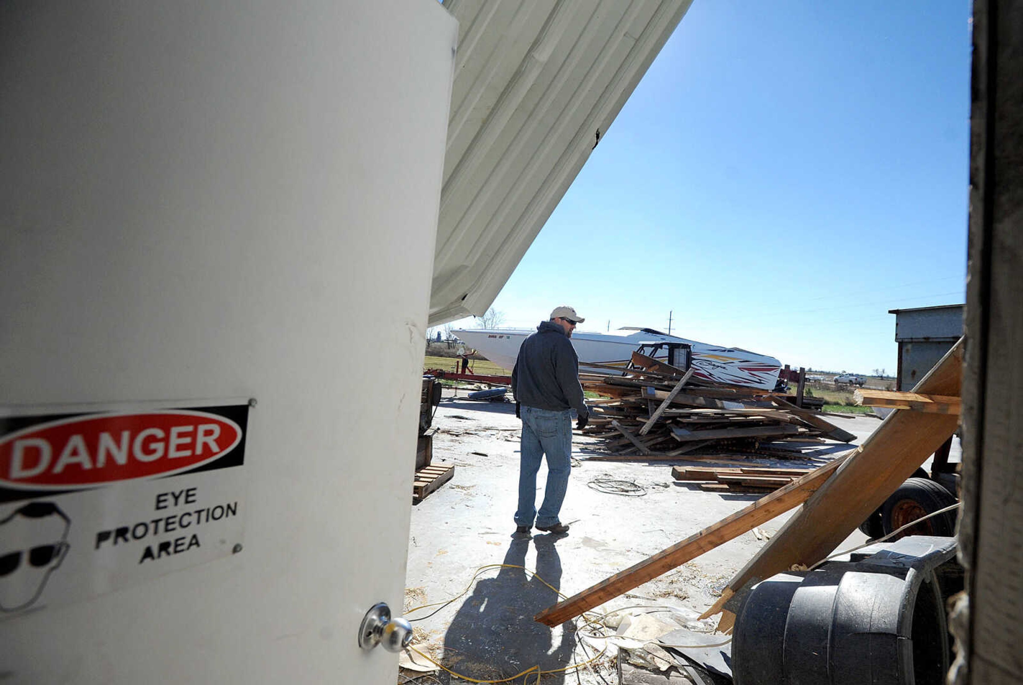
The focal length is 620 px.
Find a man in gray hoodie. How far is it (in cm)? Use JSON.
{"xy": [546, 417], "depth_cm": 485.9}
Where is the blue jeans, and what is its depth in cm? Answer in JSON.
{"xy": [531, 455], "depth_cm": 489.0}
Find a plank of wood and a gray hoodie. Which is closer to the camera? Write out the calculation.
Plank of wood: at (690, 547), depth ≈ 303.6 cm
Gray hoodie: at (548, 371), depth ≈ 484.2 cm
Compare the depths: 303.6 < 484.2
Closer: plank of wood
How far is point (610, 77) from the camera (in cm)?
265.1
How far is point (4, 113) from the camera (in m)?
1.259
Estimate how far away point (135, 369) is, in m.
1.339
